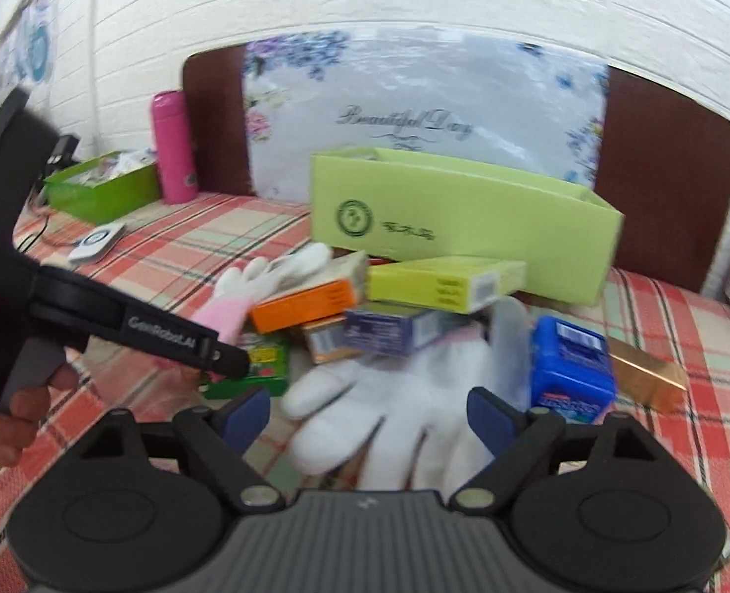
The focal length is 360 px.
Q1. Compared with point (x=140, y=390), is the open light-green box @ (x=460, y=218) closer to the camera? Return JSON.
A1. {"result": false}

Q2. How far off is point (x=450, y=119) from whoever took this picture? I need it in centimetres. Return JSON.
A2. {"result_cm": 39.4}

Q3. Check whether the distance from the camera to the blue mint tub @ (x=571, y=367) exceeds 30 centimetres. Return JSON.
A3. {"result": false}

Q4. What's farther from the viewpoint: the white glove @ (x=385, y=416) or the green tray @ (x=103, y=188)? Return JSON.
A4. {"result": "green tray"}

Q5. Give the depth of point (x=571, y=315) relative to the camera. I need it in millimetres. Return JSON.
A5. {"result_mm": 301}

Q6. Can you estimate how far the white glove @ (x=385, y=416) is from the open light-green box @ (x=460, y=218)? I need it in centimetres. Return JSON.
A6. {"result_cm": 17.9}

